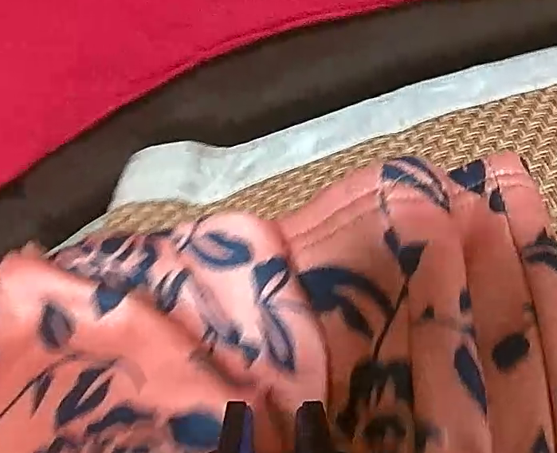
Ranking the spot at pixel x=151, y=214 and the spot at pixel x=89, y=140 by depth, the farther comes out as the spot at pixel x=89, y=140.
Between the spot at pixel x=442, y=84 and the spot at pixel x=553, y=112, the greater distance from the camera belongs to the spot at pixel x=442, y=84.
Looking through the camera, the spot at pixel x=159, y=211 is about 278mm away.
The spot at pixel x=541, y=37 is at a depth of 261mm.
